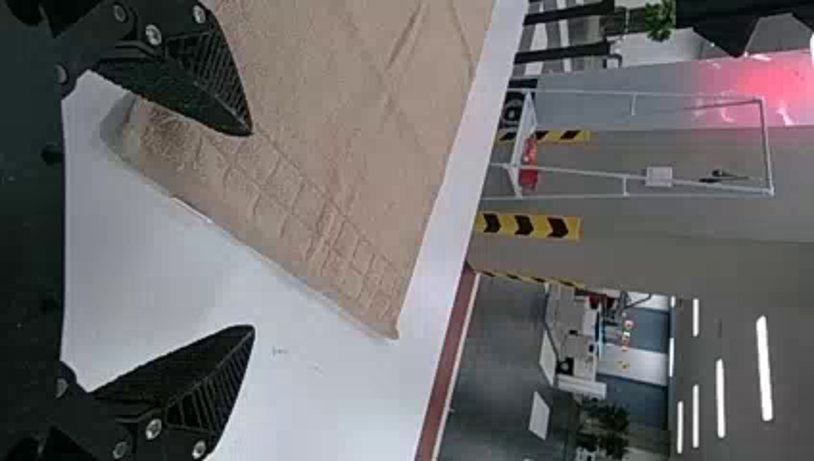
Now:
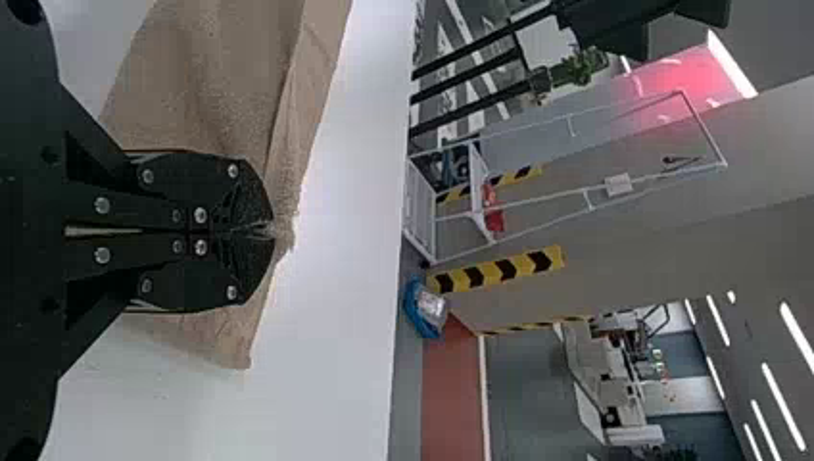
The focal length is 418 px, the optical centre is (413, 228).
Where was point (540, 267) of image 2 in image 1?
[556, 233]
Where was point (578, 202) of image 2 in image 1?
[614, 185]
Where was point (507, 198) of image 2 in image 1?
[546, 161]
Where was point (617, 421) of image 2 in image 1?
[570, 370]
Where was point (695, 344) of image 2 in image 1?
[666, 325]
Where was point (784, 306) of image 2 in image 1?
[762, 318]
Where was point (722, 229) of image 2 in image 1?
[740, 250]
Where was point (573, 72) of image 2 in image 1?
[653, 21]
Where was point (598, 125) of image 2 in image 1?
[661, 110]
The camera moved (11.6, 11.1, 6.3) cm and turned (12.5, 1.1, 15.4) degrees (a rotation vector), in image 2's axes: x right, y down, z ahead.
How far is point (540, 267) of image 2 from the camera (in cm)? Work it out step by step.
Same point in image 1: (556, 233)
Lens distortion: small
Without the rotation = (556, 233) rotated by (-12.5, -1.1, -15.4) degrees = (558, 286)
Shift in y = 286 - 267 = 19 px
Pixels from centre = 286 - 228 = 58 px
Depth = (focal length * move down - pixels from centre * move ahead) / shift = (418 * 11.1 - 58 * 6.3) / 19 = (4639.8 - 365.4) / 19 = 4274.4 / 19 = 225.0 cm
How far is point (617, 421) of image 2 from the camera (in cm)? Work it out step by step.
Same point in image 1: (570, 370)
Lens distortion: small
Without the rotation = (570, 370) rotated by (-12.5, -1.1, -15.4) degrees = (623, 426)
Shift in x = 623 - 617 = 6 px, too small to triangulate
Estimated depth ≈ 785.2 cm
